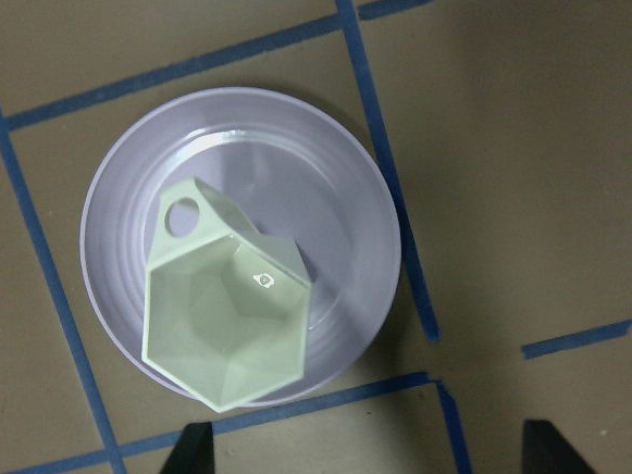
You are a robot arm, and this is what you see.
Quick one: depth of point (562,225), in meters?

0.320

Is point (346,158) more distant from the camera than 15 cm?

Yes.

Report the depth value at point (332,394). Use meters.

0.345

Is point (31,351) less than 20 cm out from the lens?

No.

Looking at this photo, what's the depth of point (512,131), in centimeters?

31.6

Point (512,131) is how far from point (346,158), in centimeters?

10.7

